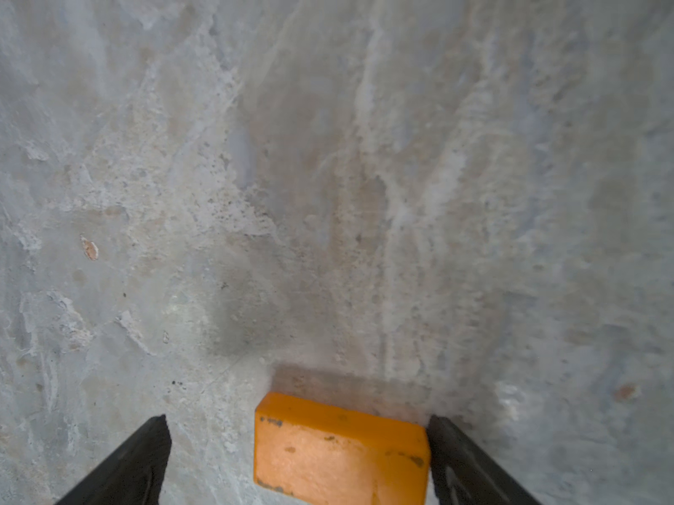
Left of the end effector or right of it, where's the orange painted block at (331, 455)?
Right.

